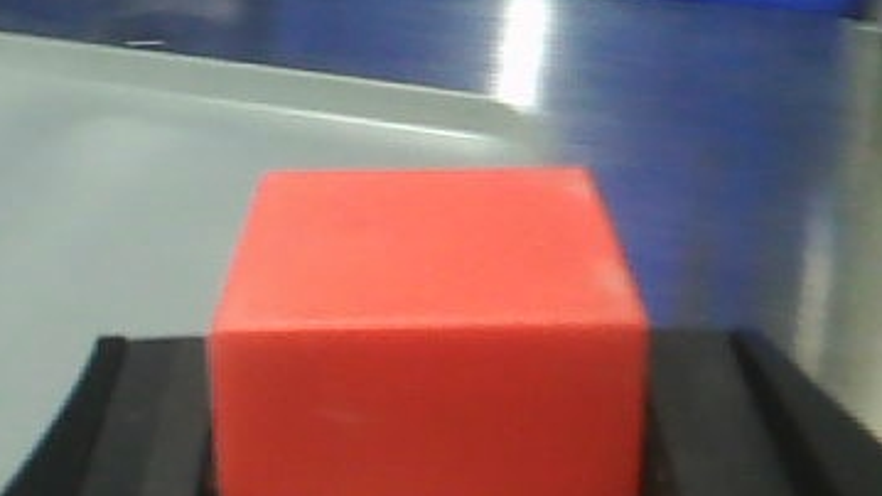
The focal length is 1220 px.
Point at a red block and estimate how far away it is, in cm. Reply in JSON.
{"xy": [433, 335], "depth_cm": 9.3}
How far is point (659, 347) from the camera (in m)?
0.110
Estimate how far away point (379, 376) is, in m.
0.094
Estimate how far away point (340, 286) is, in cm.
9.9
